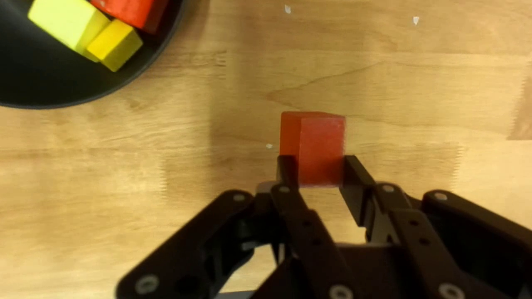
Tell me the distance from the viewpoint to the red block at (313, 130). Measure in inches. Just the number. -> 6.1
Let's figure out how wide the thin yellow block at (113, 47) is. Measure in inches. Just the number. -> 1.1
